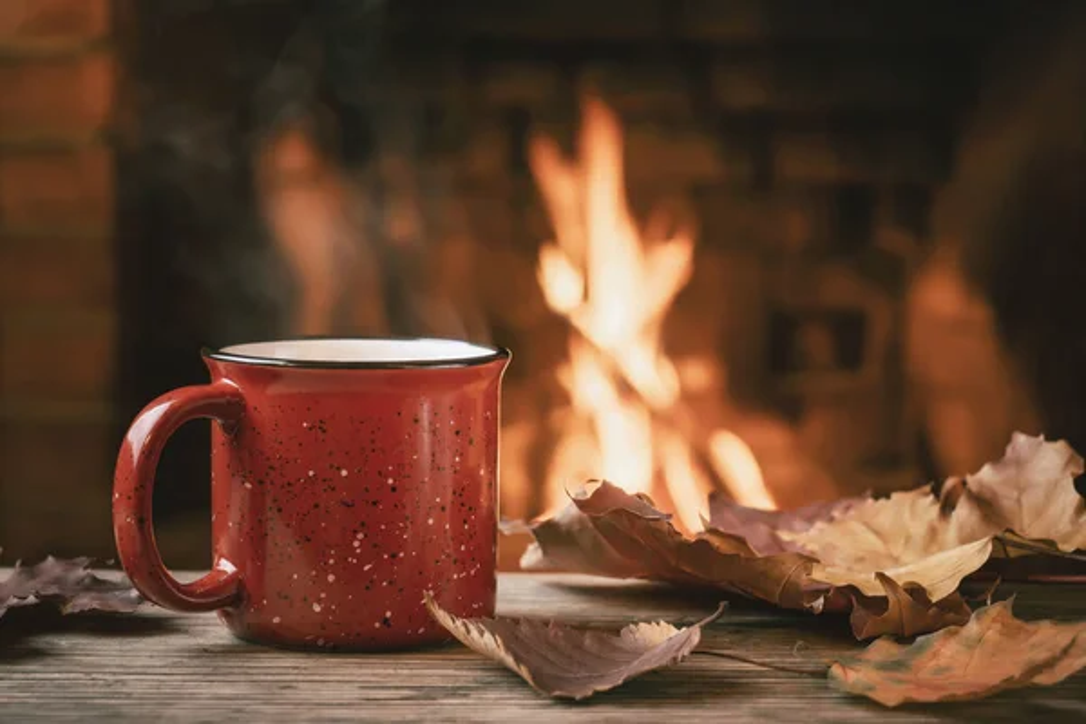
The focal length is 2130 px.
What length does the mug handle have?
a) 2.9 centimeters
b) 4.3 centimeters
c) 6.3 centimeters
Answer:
c)
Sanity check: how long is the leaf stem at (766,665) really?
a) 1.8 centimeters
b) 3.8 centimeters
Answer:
b)
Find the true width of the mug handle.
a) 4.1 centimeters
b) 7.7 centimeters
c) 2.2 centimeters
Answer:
a)
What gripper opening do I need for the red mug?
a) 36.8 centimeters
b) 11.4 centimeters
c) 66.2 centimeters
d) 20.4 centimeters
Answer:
b)
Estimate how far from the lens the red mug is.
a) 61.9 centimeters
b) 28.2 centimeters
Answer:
a)
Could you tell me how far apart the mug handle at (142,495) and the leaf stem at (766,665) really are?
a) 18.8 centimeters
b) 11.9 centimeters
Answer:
a)
